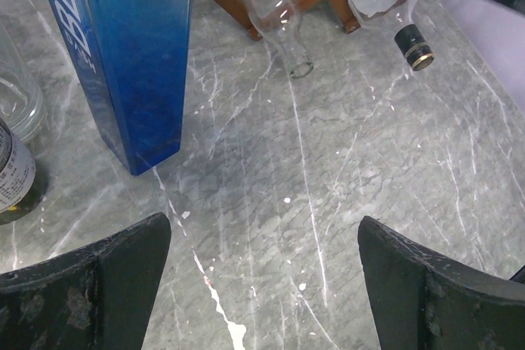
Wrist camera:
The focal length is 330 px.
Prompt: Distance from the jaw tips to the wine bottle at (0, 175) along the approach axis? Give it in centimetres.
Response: 6.1 cm.

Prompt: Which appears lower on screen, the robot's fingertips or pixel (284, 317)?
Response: Pixel (284, 317).

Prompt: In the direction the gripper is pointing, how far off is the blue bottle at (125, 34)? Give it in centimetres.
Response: 9.0 cm.

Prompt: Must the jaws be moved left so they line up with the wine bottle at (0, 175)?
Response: Yes.

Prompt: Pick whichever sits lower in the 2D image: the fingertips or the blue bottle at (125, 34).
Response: The fingertips.

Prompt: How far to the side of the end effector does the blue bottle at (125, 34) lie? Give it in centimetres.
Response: 7.6 cm left.

